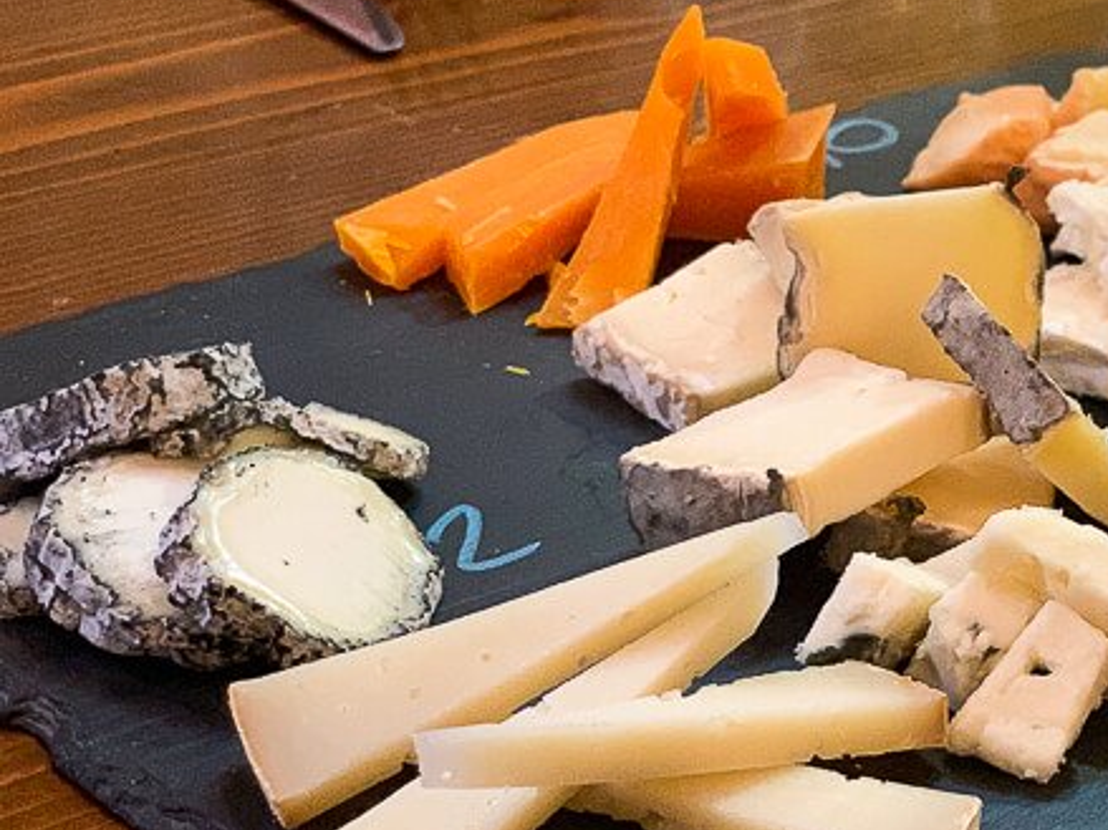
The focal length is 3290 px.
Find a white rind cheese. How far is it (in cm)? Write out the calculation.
Pixel: (468, 667)
Endpoints: (251, 758), (801, 526)
Span in pixels = sqrt((801 - 251)^2 + (758 - 526)^2) = 597 px
Real span: about 10.6 cm
Depth = focal length * real span / span in pixels = 3290 * 10.6 / 597 = 58.4 cm
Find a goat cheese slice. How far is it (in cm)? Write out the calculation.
Pixel: (296, 556)
Endpoints: (165, 528), (440, 589)
Span in pixels = sqrt((440 - 165)^2 + (589 - 528)^2) = 282 px
Real span: about 5.2 cm
Depth = focal length * real span / span in pixels = 3290 * 5.2 / 282 = 60.7 cm
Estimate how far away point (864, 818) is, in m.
0.576
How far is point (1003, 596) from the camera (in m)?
0.608
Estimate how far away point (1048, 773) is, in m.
0.594
